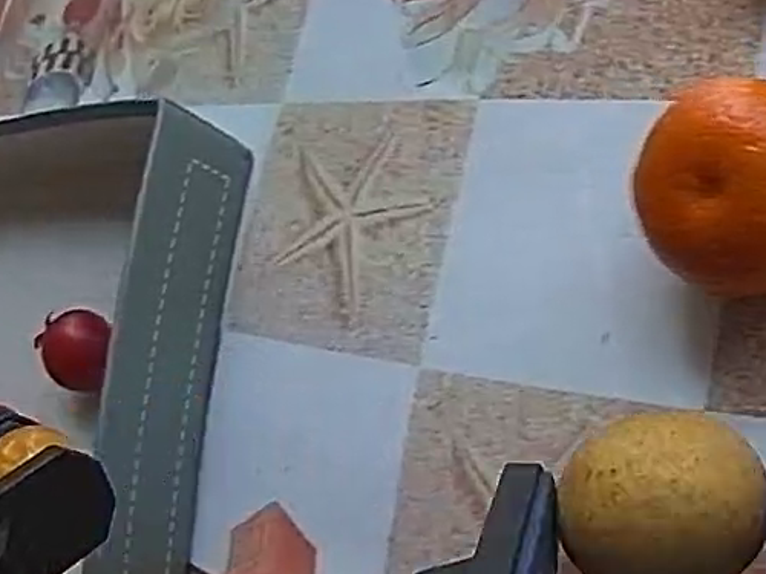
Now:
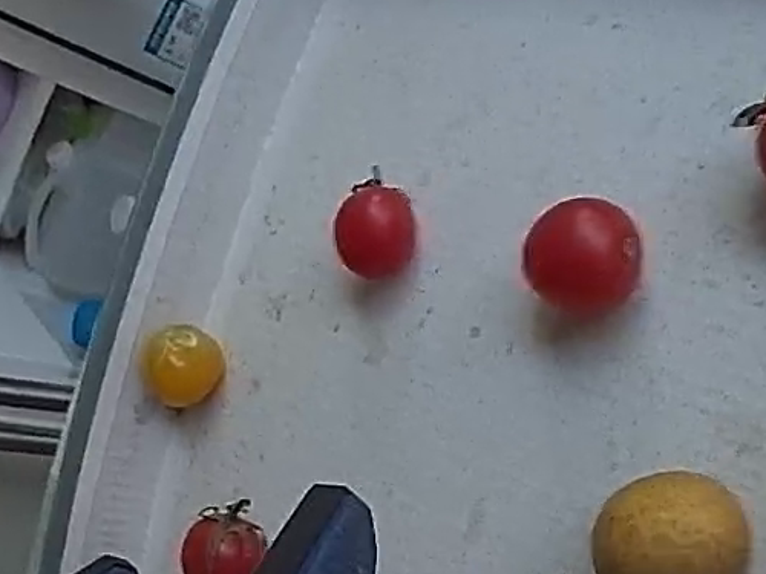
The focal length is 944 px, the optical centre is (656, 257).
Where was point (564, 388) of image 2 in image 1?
hidden
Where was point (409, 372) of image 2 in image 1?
out of view
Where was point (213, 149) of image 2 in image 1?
out of view
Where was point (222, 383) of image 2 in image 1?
out of view
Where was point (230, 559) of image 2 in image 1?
out of view
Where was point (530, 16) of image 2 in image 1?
out of view
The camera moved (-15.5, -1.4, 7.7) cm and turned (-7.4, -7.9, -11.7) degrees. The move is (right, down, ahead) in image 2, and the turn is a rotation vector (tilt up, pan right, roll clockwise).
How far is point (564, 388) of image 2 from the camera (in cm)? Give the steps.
In image 1: hidden, so can't triangulate
Depth ≈ 18.9 cm
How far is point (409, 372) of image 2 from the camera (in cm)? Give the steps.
In image 1: out of view, so can't triangulate
Depth ≈ 20.6 cm
